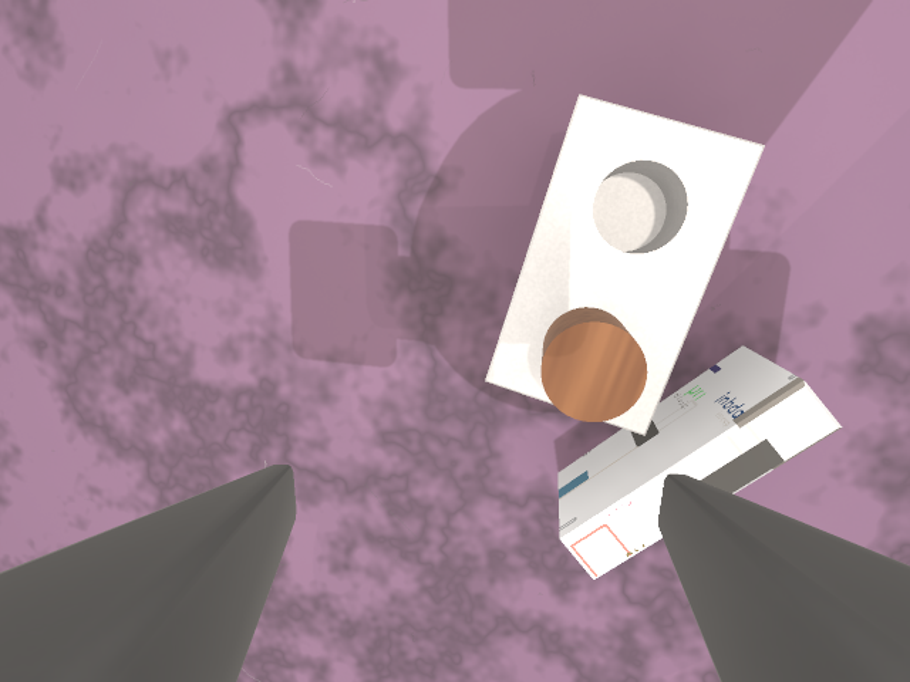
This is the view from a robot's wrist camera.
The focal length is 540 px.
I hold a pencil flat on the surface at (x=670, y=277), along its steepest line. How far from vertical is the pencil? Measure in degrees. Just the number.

90

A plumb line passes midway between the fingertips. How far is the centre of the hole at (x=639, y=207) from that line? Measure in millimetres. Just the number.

61

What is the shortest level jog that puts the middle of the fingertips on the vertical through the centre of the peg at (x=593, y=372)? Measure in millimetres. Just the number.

31

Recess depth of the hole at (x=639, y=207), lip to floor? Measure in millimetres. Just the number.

21

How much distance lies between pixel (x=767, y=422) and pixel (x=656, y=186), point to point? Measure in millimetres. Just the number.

59

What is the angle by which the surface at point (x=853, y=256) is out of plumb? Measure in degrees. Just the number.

90

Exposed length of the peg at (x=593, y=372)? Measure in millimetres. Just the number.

21

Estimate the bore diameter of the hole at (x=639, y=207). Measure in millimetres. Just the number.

19

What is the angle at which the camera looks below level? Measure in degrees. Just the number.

75

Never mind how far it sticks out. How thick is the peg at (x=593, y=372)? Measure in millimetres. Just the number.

19

